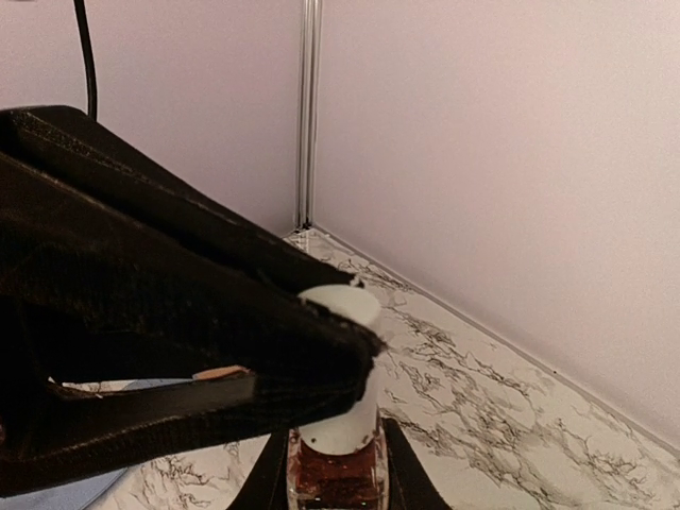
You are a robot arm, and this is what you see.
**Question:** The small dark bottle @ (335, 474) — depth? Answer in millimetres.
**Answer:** The z-distance from the camera to the small dark bottle @ (335, 474) is 67 mm.

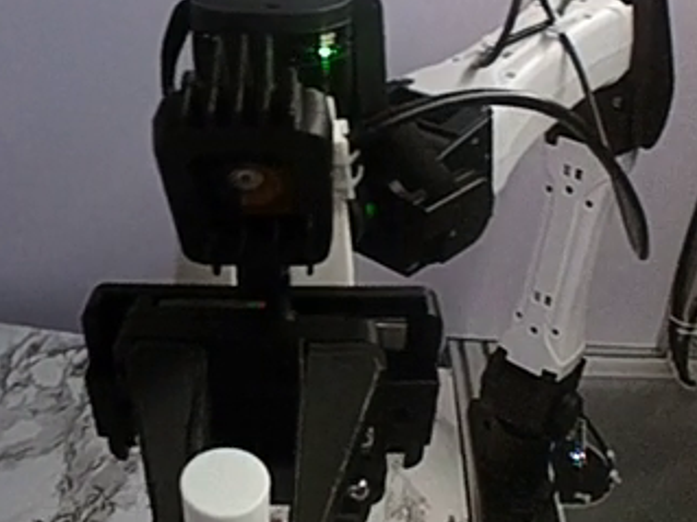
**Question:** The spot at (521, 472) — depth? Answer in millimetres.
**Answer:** The z-distance from the camera to the spot at (521, 472) is 644 mm.

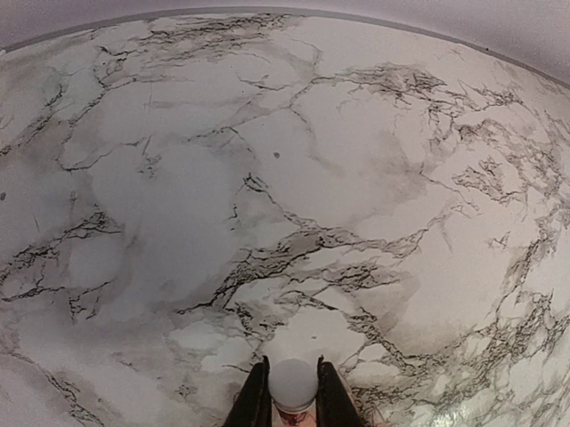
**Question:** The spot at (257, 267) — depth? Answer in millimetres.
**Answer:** The z-distance from the camera to the spot at (257, 267) is 156 mm.

